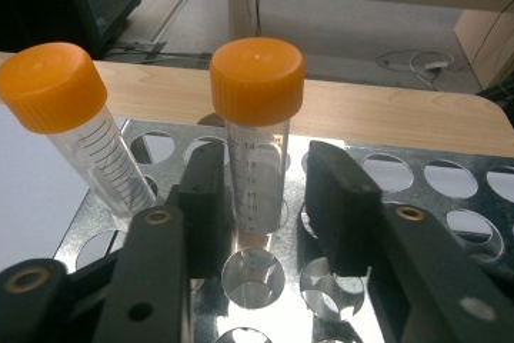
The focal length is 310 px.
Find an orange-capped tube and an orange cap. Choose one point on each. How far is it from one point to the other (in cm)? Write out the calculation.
Orange-capped tube: pixel (257, 65), depth ≈ 6.5 cm
Orange cap: pixel (49, 87), depth ≈ 6.4 cm
Gap across the image ≈ 4.4 cm
Depth gap = 6.5 - 6.4 = 0.1 cm
Distance = sqrt(gap across the image^2 + depth gap^2) = sqrt(4.4^2 + 0.1^2) = 4.4 cm
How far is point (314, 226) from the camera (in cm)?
9.1
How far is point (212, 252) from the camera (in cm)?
7.7
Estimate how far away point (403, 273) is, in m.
0.060
